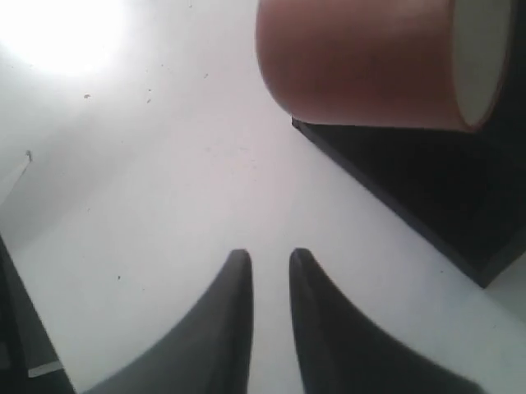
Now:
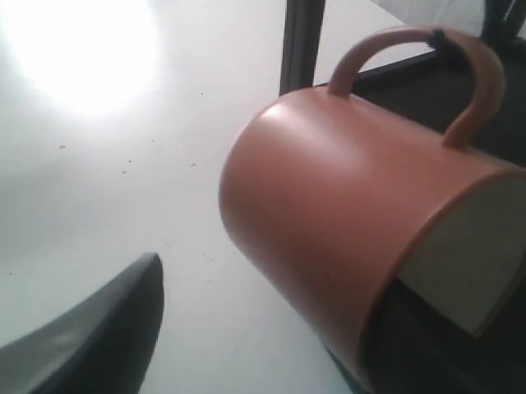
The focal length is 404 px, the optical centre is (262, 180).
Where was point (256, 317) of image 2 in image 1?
[290, 197]
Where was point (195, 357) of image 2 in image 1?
[246, 237]
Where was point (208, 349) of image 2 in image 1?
[256, 229]
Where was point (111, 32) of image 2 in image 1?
out of view
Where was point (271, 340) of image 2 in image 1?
[307, 212]
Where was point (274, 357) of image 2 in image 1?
[313, 224]
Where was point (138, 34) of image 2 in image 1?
out of view
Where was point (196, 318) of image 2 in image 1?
[239, 209]
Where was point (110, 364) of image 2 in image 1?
on the gripper
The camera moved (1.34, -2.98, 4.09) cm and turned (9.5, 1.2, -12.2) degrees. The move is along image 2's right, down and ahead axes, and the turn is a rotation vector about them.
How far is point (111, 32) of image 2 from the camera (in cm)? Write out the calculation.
Same point in image 1: out of view, so can't triangulate
Depth ≈ 63.5 cm
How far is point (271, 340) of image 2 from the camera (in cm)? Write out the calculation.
Same point in image 1: (307, 212)
Lens distortion: small
With the camera's turn undone = (307, 212) rotated by (-9.5, -1.2, 12.2) degrees = (284, 289)
Shift in y = 289 − 340 = -51 px
Pixels from centre = 289 − 180 = 109 px
Depth = (focal length × move down − pixels from centre × move ahead) / shift = (404 × (-2.98) − 109 × 4.09) / (-51) = (-1203.92 − 445.81) / (-51) = -1649.73 / (-51) = 32.3 cm
